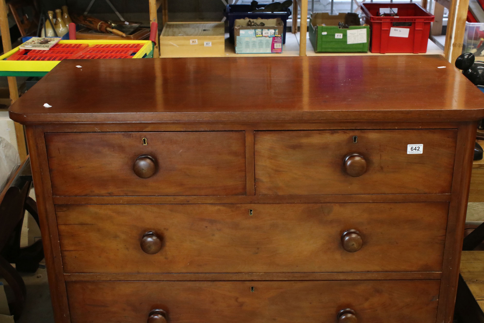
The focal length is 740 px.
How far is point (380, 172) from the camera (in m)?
2.184
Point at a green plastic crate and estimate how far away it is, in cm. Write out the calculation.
Location: (337, 34)
Edges: (308, 28), (369, 39)
Apparent size = √((369 − 308)² + (39 − 28)²) = 62 px
Physical size ≈ 29.9 cm
Distance = focal length × physical size ÷ apparent size = 740 × 29.9 ÷ 62 = 356.9 cm
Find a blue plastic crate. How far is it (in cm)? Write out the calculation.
Location: (245, 13)
Edges: (223, 14), (288, 17)
Apparent size = √((288 − 223)² + (17 − 14)²) = 65 px
Physical size ≈ 32.5 cm
Distance = focal length × physical size ÷ apparent size = 740 × 32.5 ÷ 65 = 370.0 cm
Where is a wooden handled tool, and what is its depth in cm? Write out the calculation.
Location: (96, 24)
Edges: (70, 16), (125, 35)
Apparent size = √((125 − 70)² + (35 − 16)²) = 58 px
Physical size ≈ 29.0 cm
Distance = focal length × physical size ÷ apparent size = 740 × 29.0 ÷ 58 = 370.0 cm
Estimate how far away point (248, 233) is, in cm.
224.6
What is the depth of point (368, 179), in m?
2.192
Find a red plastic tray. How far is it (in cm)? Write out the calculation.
Location: (78, 52)
Edges: (7, 59), (142, 46)
Apparent size = √((142 − 7)² + (59 − 46)²) = 136 px
Physical size ≈ 49.6 cm
Distance = focal length × physical size ÷ apparent size = 740 × 49.6 ÷ 136 = 269.9 cm
